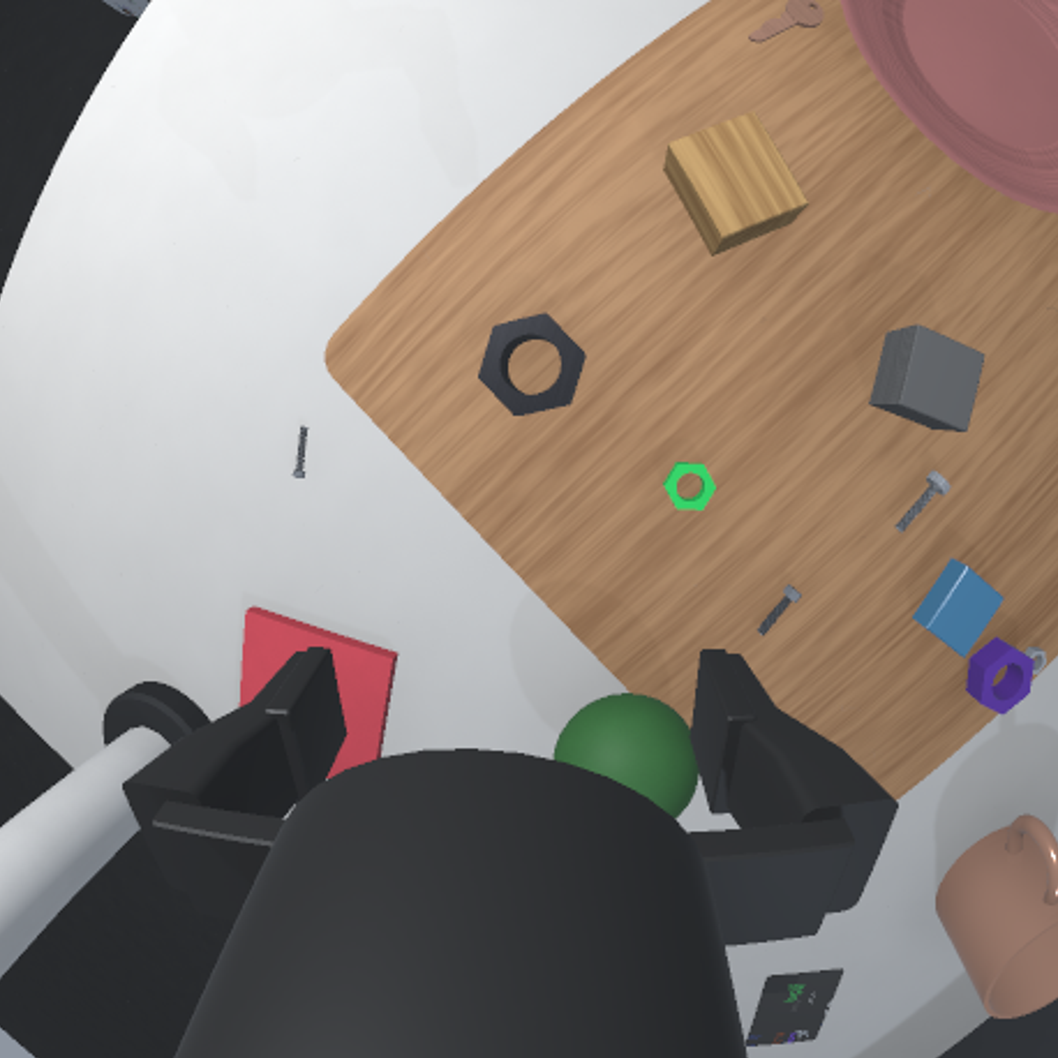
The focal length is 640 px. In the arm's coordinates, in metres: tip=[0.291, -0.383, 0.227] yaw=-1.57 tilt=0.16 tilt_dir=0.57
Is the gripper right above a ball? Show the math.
Ball: pixel (634, 747)
Going straight down, the gripper lands at: (568, 546)
Offset right in the image: about 0.030 m
Offset up in the image: about -0.068 m
Image right, in the arm's axes = (cos(yaw), sin(yaw)) = (cos(-1.57), sin(-1.57)) = (0.001, -1.000)
Image up, in the arm's axes = (-sin(yaw), cos(yaw)) = (1.000, 0.001)
Move = offset right * image right + offset up * image up = 0.030 * (0.001, -1.000) + (-0.068) * (1.000, 0.001) = (-0.068, -0.030) m
New position = tip + move = (0.291, -0.383) + (-0.068, -0.030) = (0.223, -0.413) m
Distance to move = sqrt((-0.068)^2 + (-0.030)^2) = 0.074 m
Lined up (within 0.02 m)? 0.074 >= 0.02, so no
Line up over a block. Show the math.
Block: pixel (733, 183)
Going straight down, the gripper lands at: (568, 546)
Offset right in the image: about 0.069 m
Offset up in the image: about 0.153 m
Image right, in the arm's axes = (cos(yaw), sin(yaw)) = (cos(-1.57), sin(-1.57)) = (0.001, -1.000)
Image up, in the arm's axes = (-sin(yaw), cos(yaw)) = (1.000, 0.001)
Move = offset right * image right + offset up * image up = 0.069 * (0.001, -1.000) + 0.153 * (1.000, 0.001) = (0.153, -0.069) m
New position = tip + move = (0.291, -0.383) + (0.153, -0.069) = (0.444, -0.452) m
Distance to move = sqrt(0.153^2 + (-0.069)^2) = 0.168 m
Lined up to begin with (within 0.02 m)? 0.168 >= 0.02, so no
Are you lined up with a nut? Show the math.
Nut: pixel (701, 495)
Going straight down, the gripper lands at: (568, 546)
Offset right in the image: about 0.057 m
Offset up in the image: about 0.025 m
Image right, in the arm's axes = (cos(yaw), sin(yaw)) = (cos(-1.57), sin(-1.57)) = (0.001, -1.000)
Image up, in the arm's axes = (-sin(yaw), cos(yaw)) = (1.000, 0.001)
Move = offset right * image right + offset up * image up = 0.057 * (0.001, -1.000) + 0.025 * (1.000, 0.001) = (0.025, -0.057) m
New position = tip + move = (0.291, -0.383) + (0.025, -0.057) = (0.316, -0.440) m
Distance to move = sqrt(0.025^2 + (-0.057)^2) = 0.062 m
Lined up (within 0.02 m)? 0.062 >= 0.02, so no
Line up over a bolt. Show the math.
Bolt: pixel (779, 608)
Going straight down, the gripper lands at: (568, 546)
Offset right in the image: about 0.096 m
Offset up in the image: about -0.026 m
Image right, in the arm's axes = (cos(yaw), sin(yaw)) = (cos(-1.57), sin(-1.57)) = (0.001, -1.000)
Image up, in the arm's axes = (-sin(yaw), cos(yaw)) = (1.000, 0.001)
Move = offset right * image right + offset up * image up = 0.096 * (0.001, -1.000) + (-0.026) * (1.000, 0.001) = (-0.026, -0.096) m
New position = tip + move = (0.291, -0.383) + (-0.026, -0.096) = (0.265, -0.479) m
Distance to move = sqrt((-0.026)^2 + (-0.096)^2) = 0.099 m
Lined up to begin with (within 0.02 m)? 0.099 >= 0.02, so no
